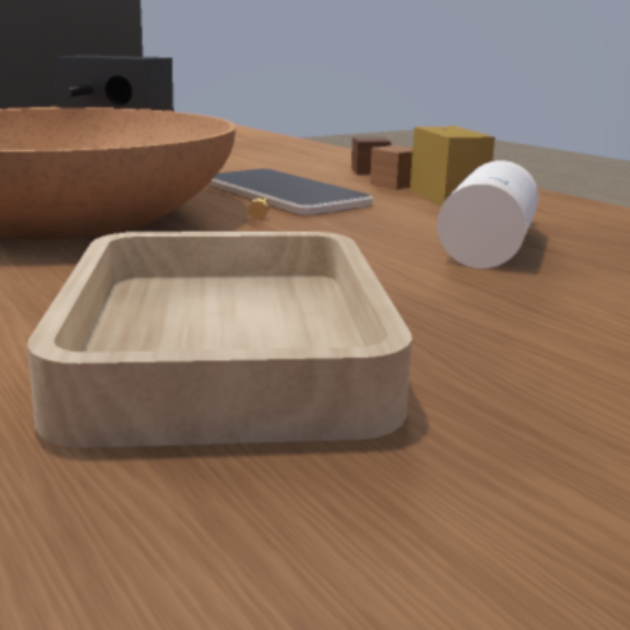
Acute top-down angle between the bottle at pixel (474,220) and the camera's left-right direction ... 69°
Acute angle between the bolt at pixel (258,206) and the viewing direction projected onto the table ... 4°
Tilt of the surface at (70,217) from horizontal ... 41°
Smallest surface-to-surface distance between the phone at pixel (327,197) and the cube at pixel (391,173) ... 6 centimeters
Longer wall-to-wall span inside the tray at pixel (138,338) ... 14 centimeters
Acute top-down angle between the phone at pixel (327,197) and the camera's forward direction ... 39°
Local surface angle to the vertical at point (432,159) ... 0°
